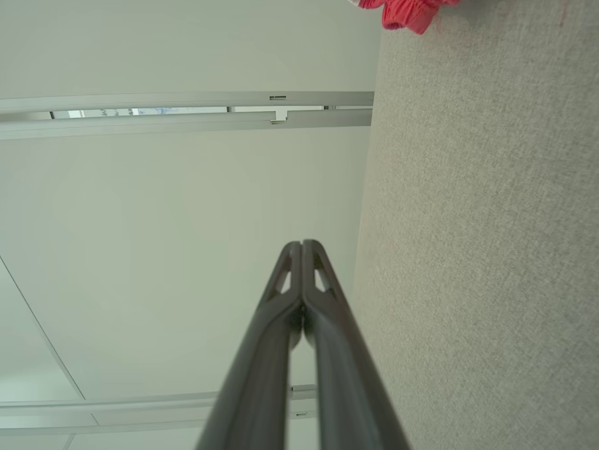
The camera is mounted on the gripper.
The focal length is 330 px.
Distance (the surface at (578,259), the surface at (387,75)) - 27.9 cm.
the surface at (413,90)/the surface at (106,82) closer to camera - The surface at (413,90).
Euclidean distance the surface at (383,116) to the surface at (106,82) - 61.3 cm.
